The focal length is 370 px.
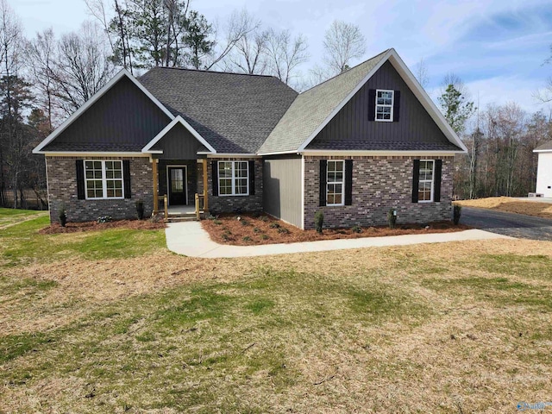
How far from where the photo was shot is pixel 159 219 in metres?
16.1

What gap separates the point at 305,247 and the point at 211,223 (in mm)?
5362

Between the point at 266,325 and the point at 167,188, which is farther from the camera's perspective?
the point at 167,188

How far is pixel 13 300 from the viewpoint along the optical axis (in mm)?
7199

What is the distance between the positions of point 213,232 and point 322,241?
4093mm

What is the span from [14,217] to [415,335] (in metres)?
22.0

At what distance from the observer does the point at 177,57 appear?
3309cm

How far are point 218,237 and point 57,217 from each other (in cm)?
811

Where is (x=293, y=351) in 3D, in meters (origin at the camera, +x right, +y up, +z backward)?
(0.25, -2.04, -5.19)

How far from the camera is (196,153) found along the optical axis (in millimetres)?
16453

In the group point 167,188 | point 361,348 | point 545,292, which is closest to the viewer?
point 361,348

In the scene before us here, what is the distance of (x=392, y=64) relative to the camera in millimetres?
14664

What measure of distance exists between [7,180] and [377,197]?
33993 mm

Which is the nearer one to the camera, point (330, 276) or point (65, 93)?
point (330, 276)

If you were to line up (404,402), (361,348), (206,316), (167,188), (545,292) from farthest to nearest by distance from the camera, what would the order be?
(167,188)
(545,292)
(206,316)
(361,348)
(404,402)

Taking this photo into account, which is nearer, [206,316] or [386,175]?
[206,316]

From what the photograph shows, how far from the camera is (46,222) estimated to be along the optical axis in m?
17.2

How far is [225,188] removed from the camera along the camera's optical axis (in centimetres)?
1833

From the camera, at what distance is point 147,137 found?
17.1 m

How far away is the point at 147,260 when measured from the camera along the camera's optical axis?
10109mm

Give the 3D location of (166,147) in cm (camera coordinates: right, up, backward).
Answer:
(-476, 261, -1606)

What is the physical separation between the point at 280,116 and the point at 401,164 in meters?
8.30

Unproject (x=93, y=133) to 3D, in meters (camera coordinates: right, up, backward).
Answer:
(-8.10, 3.27, -16.34)
